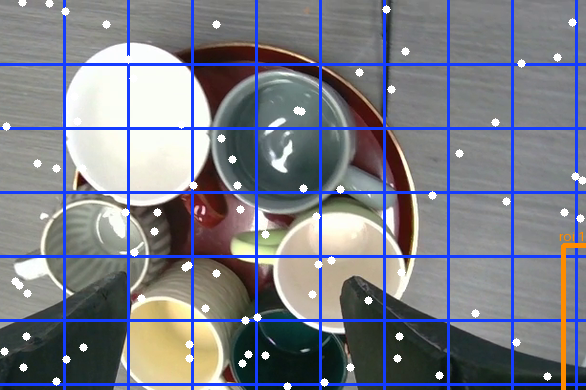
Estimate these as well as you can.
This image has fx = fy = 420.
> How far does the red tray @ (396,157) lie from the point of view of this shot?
~31.5 centimeters
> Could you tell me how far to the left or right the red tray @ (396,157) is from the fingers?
right by 12.0 centimeters
